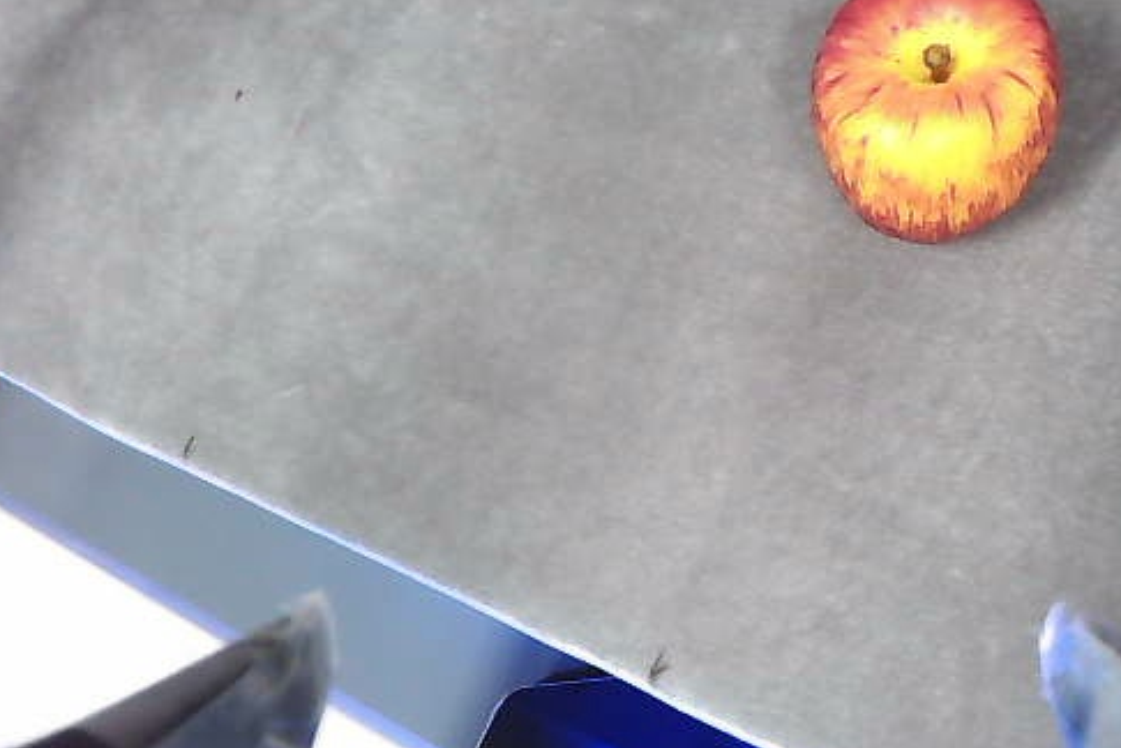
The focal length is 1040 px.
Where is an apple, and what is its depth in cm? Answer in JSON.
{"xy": [937, 61], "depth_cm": 28.3}
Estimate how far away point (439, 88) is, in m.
0.423
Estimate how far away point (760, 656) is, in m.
0.319
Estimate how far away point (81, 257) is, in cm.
46.9
